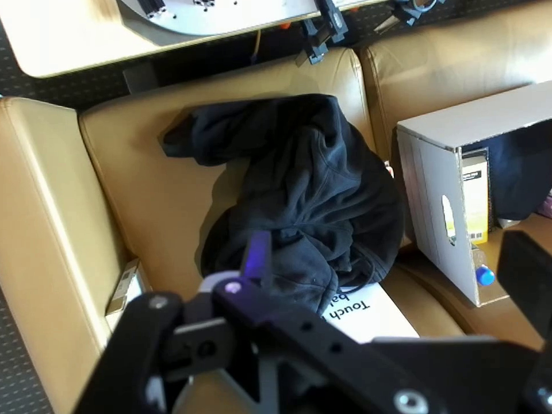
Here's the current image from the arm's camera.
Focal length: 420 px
Find the open cardboard box. Give the pixel, then the depth in cm. -> (429, 189), 80.7 cm
Find the table. Give the pixel, then the depth in cm. -> (71, 41), 57.5 cm
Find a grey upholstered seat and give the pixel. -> The camera can't see the grey upholstered seat from here.
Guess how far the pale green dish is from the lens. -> I don't see a pale green dish.
